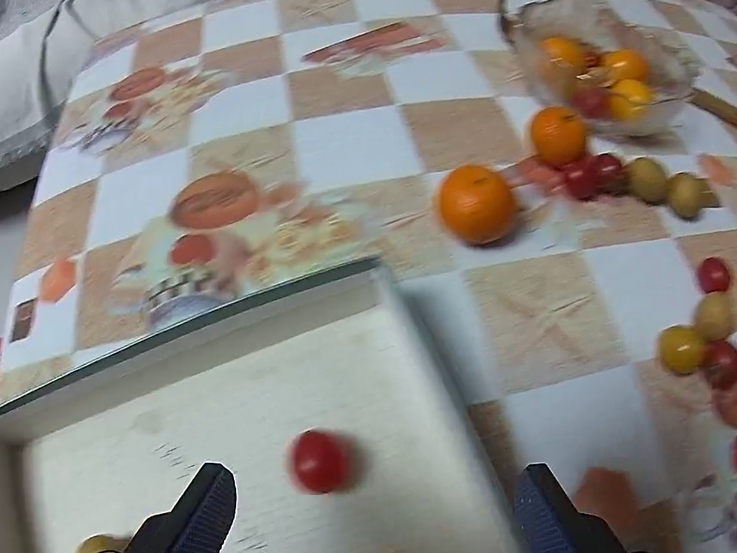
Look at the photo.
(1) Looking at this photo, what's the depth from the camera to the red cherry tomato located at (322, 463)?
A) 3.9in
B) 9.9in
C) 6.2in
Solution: C
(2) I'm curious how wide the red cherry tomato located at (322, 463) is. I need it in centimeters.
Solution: 2.2cm
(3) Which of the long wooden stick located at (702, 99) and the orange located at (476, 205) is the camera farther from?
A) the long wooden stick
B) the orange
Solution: A
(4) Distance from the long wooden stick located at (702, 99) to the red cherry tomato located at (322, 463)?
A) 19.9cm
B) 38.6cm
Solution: B
